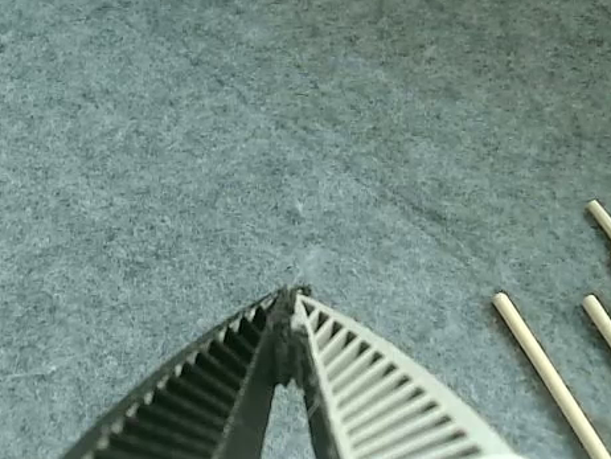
Between the surface at (28, 263) and the surface at (165, 53), which is nearer the lens?
(A) the surface at (28, 263)
(B) the surface at (165, 53)
Answer: A
Between the surface at (590, 377) and the surface at (19, 172), which is nearer the lens?
(A) the surface at (590, 377)
(B) the surface at (19, 172)
Answer: A
What is the depth value of the surface at (60, 269)?
(A) 11.7 centimetres
(B) 23.5 centimetres
Answer: B
